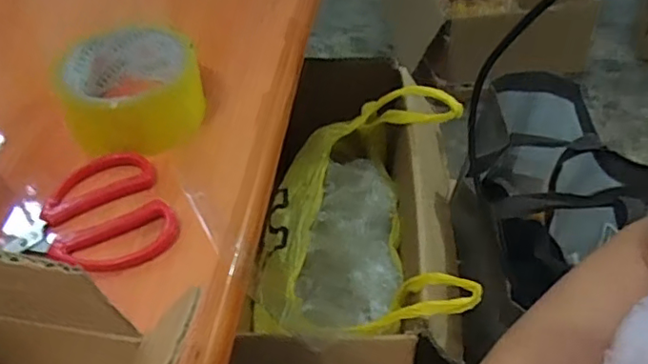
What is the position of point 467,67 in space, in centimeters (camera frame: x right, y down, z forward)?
(33.7, -27.0, 138.3)

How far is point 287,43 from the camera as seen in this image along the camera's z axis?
1.604 ft

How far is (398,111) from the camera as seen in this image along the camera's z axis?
2.140ft

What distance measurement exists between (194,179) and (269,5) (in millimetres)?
226

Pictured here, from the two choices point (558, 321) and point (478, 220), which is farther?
point (478, 220)

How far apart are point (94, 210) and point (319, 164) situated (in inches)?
11.49

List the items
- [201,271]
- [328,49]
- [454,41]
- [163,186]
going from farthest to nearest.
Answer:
1. [328,49]
2. [454,41]
3. [163,186]
4. [201,271]

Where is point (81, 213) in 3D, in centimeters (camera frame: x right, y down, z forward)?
(-15.1, 2.0, 36.4)

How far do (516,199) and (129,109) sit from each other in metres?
0.364

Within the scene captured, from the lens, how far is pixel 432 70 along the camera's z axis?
4.603 feet

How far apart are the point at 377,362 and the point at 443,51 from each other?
3.281ft

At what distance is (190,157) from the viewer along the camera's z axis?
0.396 m

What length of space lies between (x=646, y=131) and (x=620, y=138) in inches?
2.33

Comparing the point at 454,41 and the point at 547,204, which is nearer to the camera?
the point at 547,204

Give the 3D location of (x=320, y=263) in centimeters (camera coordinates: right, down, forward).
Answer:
(-0.4, 8.7, 62.4)

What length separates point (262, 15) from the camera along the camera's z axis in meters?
0.531

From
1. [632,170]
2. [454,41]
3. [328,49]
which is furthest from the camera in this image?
[328,49]

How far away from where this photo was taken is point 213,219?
0.363 meters

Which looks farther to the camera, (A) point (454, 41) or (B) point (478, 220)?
(A) point (454, 41)

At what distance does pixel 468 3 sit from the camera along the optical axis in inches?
63.73

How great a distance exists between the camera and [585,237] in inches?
27.62

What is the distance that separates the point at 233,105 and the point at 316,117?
264 millimetres

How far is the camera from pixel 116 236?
1.153 ft
